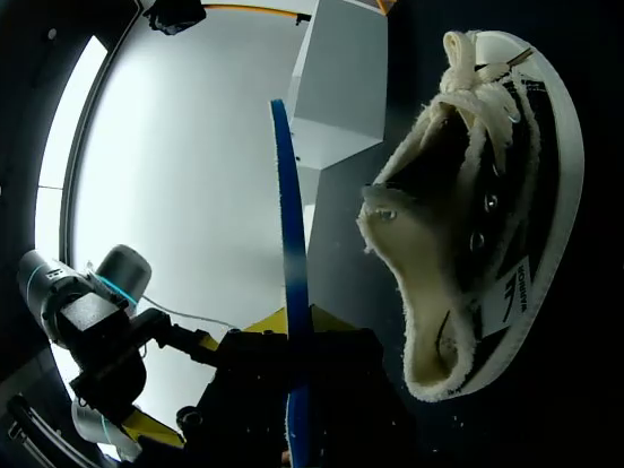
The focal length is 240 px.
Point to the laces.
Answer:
[470,57]

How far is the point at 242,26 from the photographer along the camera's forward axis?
124.9 centimetres

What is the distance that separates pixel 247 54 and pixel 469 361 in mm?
1900

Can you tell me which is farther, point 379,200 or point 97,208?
point 97,208

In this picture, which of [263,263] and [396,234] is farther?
[263,263]

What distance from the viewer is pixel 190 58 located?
1247 mm

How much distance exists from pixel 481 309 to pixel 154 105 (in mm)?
1943

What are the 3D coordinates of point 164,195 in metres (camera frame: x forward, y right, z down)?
(1.379, -0.995, -0.256)

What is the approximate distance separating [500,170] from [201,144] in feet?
5.385

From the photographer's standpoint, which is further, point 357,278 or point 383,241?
point 357,278

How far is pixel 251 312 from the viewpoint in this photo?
1.619 m

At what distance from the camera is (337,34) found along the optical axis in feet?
0.961

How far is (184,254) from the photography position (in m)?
1.459

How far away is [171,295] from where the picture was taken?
1.454 meters

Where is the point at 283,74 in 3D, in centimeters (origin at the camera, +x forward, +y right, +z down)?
(138.7, -19.1, -111.2)

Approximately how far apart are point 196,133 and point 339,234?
138.8cm

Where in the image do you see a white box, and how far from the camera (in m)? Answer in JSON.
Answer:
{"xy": [337, 80], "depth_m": 0.306}

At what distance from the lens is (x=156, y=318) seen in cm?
19.4

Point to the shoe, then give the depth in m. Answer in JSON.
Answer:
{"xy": [475, 226], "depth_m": 0.076}

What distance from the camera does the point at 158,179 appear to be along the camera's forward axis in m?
1.355
